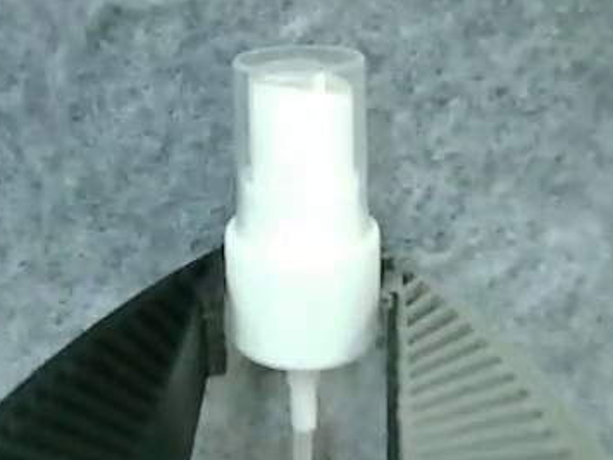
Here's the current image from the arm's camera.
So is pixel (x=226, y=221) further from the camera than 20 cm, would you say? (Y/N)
N.
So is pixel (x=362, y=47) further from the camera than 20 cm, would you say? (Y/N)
N.
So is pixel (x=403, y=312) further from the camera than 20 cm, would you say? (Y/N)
N.
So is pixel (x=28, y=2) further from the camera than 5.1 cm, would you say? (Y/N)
Y.
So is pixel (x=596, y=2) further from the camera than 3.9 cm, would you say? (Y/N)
Y.
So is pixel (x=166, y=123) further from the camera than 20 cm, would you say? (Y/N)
N.
